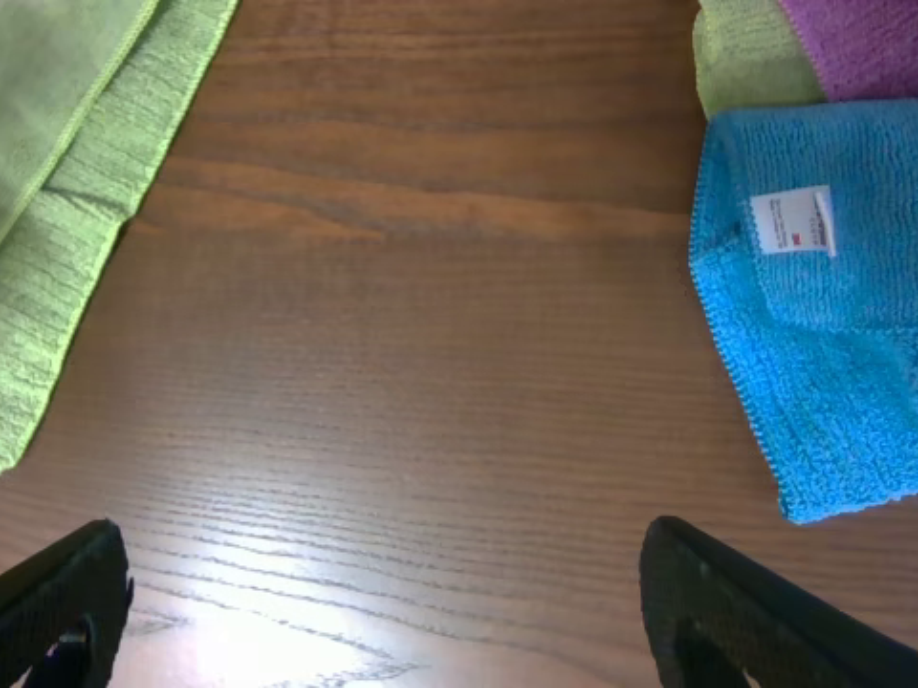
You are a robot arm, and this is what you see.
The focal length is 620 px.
What's the forward offset of the cloth at 853,331 from the fingertips along the tool axis?
[A] 12 cm [B] 9 cm
[A]
Compute the lateral displacement of the cloth at 853,331 from the center of the fingertips.
[A] 16 cm to the left [B] 16 cm to the right
[B]
